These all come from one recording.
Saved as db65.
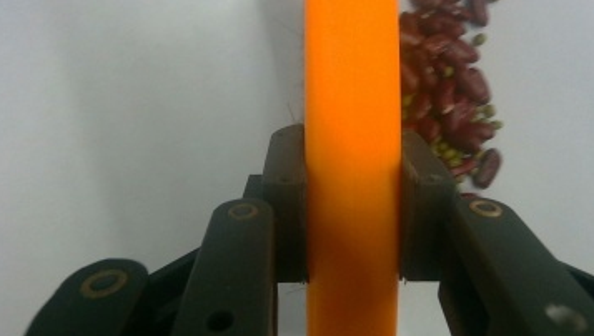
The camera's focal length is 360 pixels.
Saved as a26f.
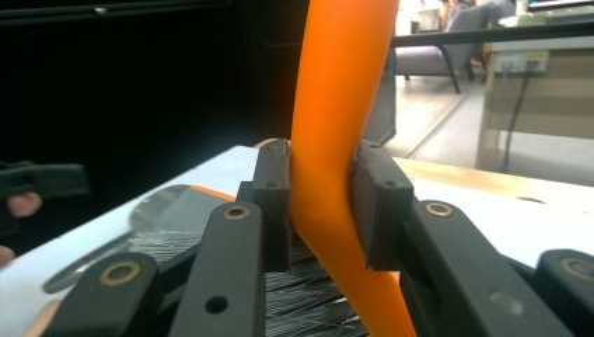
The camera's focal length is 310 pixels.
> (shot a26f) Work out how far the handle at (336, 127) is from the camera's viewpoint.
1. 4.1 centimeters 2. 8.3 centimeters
2.
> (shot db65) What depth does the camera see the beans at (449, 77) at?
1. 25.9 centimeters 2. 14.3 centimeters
2.
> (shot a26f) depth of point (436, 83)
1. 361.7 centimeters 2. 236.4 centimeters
1.
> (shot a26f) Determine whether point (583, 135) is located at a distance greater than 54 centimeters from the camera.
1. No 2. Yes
2.
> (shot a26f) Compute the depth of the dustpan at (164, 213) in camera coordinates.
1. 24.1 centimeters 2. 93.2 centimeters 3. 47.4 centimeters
3.
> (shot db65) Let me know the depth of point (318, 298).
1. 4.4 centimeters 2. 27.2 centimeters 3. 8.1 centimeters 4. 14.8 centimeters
3.
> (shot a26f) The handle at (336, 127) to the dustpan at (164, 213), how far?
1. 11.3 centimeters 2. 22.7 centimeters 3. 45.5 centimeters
3.
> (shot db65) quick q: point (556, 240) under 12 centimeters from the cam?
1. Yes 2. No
2.
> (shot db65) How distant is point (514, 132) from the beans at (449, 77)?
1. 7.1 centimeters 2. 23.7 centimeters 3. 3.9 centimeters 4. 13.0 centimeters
3.
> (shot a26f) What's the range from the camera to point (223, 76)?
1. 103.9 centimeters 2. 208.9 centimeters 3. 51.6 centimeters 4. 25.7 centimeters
1.
